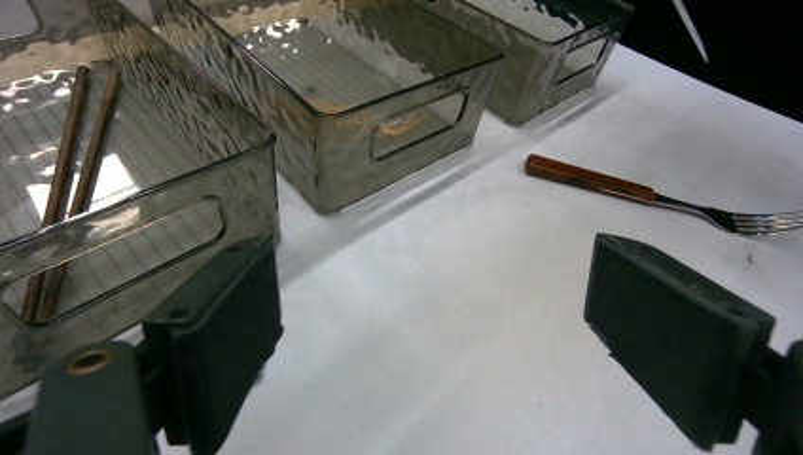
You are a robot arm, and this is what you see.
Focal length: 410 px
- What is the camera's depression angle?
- Approx. 48°
